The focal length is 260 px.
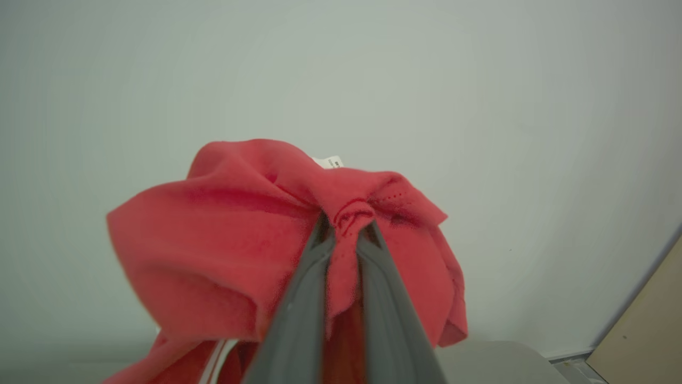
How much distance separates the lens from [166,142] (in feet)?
1.240

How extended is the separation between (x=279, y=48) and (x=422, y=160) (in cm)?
31.2

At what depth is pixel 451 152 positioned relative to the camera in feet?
1.665

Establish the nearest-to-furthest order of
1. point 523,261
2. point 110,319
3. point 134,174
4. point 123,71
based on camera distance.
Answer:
point 123,71, point 134,174, point 110,319, point 523,261

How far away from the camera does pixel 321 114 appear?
40.6 cm

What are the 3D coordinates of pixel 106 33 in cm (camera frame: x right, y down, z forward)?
(-31.2, -22.6, 32.0)

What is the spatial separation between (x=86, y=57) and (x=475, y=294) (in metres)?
0.884

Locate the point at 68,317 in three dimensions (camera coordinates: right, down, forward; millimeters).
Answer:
(-491, 205, 432)

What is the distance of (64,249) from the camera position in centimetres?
39.3

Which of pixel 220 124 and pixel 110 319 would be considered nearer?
pixel 220 124

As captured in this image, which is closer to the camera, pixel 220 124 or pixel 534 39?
pixel 220 124

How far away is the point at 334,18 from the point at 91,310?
641 millimetres

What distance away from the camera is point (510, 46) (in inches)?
17.82

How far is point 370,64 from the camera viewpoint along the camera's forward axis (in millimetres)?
406

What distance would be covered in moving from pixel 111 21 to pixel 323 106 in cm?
30.2

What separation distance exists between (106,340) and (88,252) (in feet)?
0.633

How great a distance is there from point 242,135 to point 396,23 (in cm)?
29.5

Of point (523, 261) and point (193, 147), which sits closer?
point (193, 147)

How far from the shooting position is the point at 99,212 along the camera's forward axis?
39.1 cm

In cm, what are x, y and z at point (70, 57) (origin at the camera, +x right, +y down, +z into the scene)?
(-36.5, -19.6, 32.0)

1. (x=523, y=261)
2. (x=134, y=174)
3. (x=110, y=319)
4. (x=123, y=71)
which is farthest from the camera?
(x=523, y=261)

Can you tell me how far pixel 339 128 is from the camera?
0.425m

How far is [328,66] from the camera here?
0.385 meters
